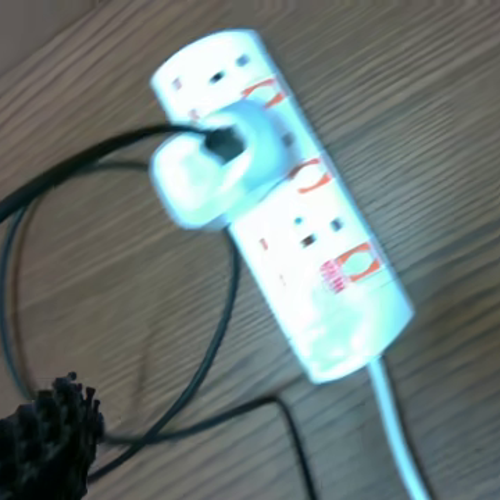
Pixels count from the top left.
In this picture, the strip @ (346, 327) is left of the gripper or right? right
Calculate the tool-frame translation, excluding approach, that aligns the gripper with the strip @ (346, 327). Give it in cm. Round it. right: 2, then down: 7
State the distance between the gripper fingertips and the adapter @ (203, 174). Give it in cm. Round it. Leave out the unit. 16
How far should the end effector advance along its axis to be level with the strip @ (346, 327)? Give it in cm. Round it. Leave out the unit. 13
